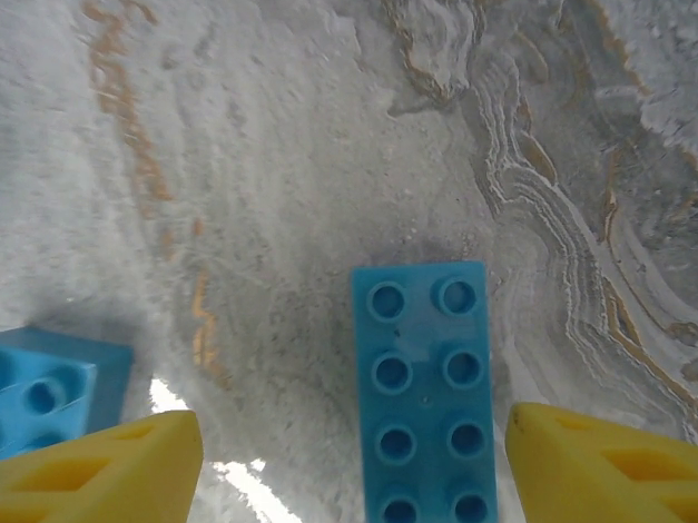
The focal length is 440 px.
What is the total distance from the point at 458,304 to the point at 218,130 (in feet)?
0.26

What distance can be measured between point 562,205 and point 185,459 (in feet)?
0.37

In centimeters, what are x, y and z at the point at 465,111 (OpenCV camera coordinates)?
(3.3, -4.2, 12.1)

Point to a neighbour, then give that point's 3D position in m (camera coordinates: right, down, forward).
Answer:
(41,390), at (-0.072, 0.030, 0.101)

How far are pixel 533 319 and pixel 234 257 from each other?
0.279ft

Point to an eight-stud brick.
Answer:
[423, 395]

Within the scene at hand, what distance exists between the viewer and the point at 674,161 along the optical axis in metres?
0.12

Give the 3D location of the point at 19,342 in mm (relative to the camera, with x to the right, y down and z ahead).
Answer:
(-81, 20, 106)

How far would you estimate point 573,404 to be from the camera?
12.1cm

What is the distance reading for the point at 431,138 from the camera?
12.1 centimetres

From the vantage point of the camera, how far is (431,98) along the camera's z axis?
0.12m

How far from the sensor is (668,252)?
0.400 ft

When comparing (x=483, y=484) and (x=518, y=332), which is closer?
(x=483, y=484)

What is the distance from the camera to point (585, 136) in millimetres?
121

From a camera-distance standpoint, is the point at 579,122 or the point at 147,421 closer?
the point at 147,421

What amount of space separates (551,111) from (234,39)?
3.58 inches

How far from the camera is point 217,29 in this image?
12.0cm

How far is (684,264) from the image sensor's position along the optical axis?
0.400 feet
